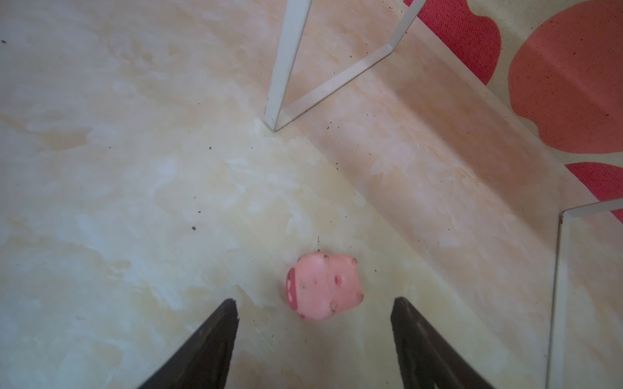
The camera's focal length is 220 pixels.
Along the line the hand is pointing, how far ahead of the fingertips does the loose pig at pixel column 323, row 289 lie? 0.014 meters
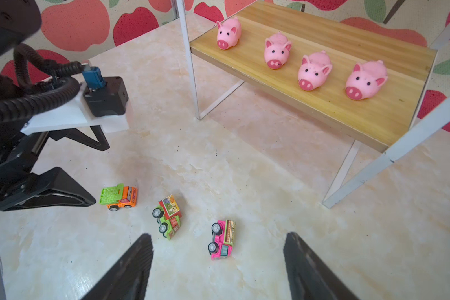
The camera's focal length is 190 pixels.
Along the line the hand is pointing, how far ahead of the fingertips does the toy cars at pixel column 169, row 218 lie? 0.136 meters
